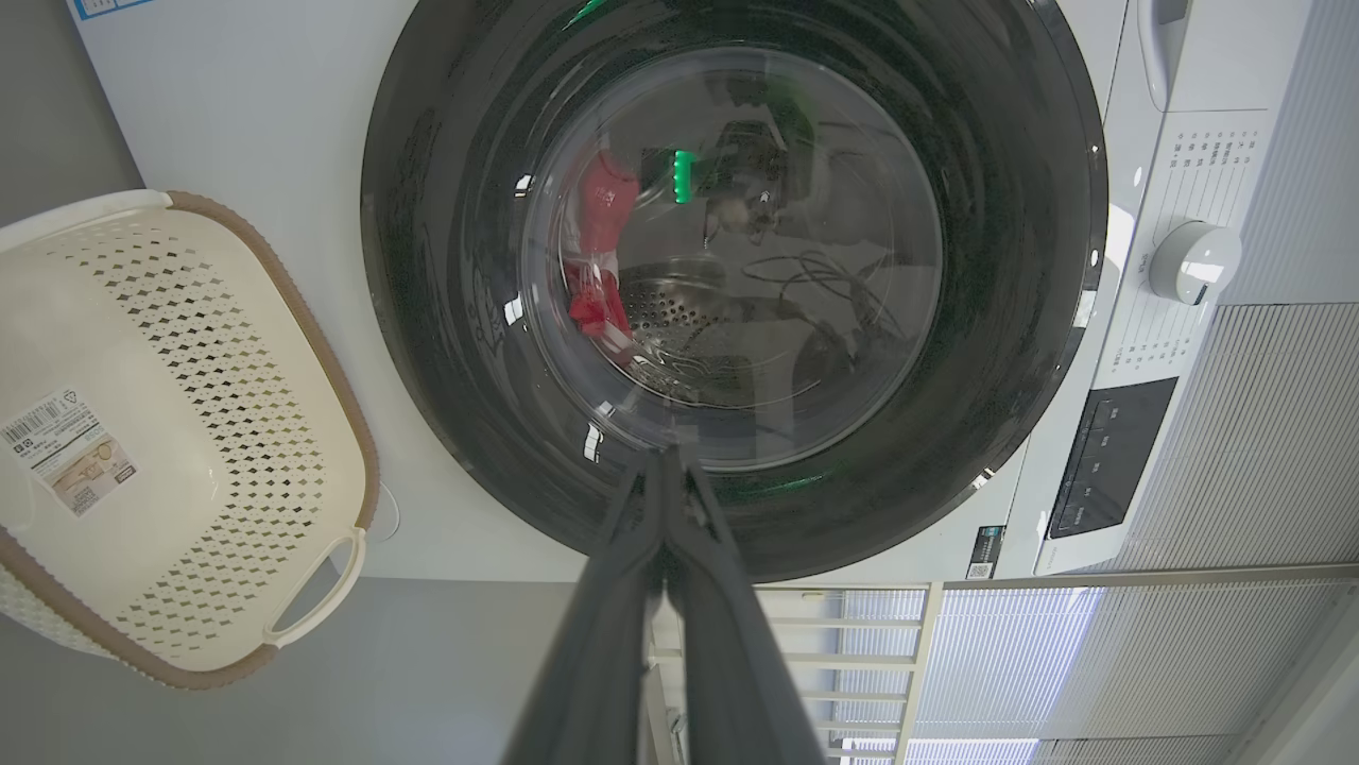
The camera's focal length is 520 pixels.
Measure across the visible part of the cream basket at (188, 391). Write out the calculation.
True size ≈ 28.5 cm
Edges: (188, 194), (188, 686)
Size in pixels = 686 − 194 = 492 px
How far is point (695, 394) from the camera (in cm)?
44.1
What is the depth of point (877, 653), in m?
1.483
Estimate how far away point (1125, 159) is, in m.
0.287
